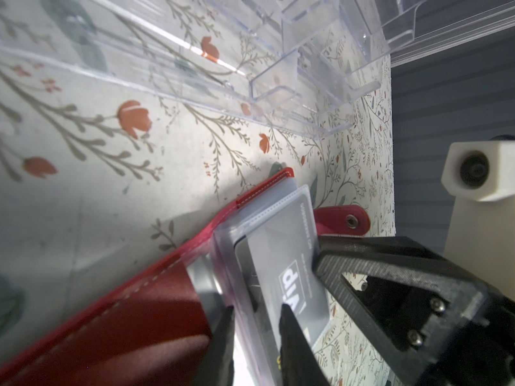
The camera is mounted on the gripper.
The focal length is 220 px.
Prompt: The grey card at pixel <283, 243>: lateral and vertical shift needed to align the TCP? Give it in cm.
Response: The in-plane displacement between the gripper axis and the grey card at pixel <283, 243> amounts to 1.3 cm to the right and 1.9 cm up.

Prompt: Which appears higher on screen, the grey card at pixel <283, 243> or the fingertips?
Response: The grey card at pixel <283, 243> is higher in the photo.

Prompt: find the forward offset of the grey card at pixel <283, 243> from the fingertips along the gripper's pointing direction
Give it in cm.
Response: Along the tool axis, the grey card at pixel <283, 243> sits beyond the tool tip by 2.2 cm.

